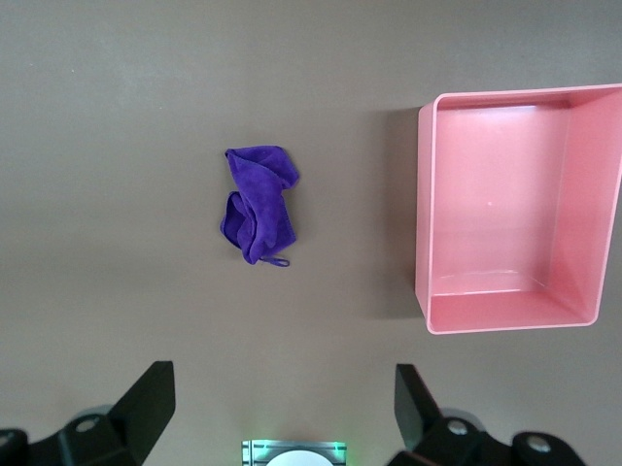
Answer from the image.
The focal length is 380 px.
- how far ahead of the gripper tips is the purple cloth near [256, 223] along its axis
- 36.5 centimeters
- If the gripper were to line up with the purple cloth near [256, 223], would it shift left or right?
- left
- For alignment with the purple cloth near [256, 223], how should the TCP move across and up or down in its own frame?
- left 6.5 centimeters, up 3.3 centimeters
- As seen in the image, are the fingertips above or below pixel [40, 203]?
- below
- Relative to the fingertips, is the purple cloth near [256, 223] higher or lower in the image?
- higher
